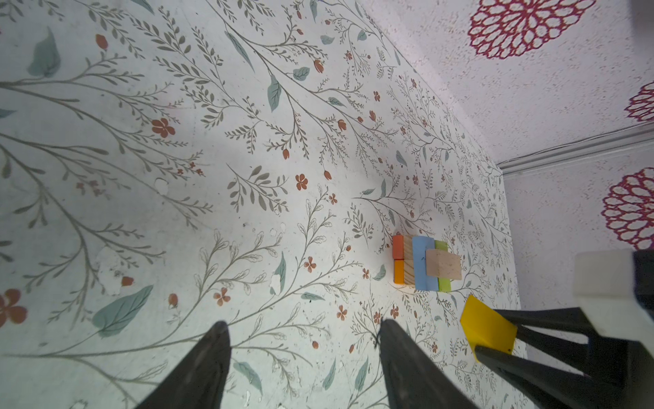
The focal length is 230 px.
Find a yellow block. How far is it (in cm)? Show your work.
Location: (489, 330)
Opposite edges: (472, 350), (498, 313)
Size in pixels = sqrt((498 - 472)**2 + (350 - 313)**2) = 45 px
True size ~ 3.7 cm
Distance = focal length * true size / size in pixels = 230 * 3.7 / 45 = 18.9 cm
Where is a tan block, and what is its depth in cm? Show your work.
Location: (444, 263)
Opposite edges: (442, 277), (444, 251)
Size in pixels = sqrt((444 - 442)**2 + (277 - 251)**2) = 26 px
True size ~ 3.0 cm
Distance = focal length * true size / size in pixels = 230 * 3.0 / 26 = 26.5 cm
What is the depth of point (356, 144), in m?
0.309
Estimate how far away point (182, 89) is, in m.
0.188
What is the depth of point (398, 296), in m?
0.303
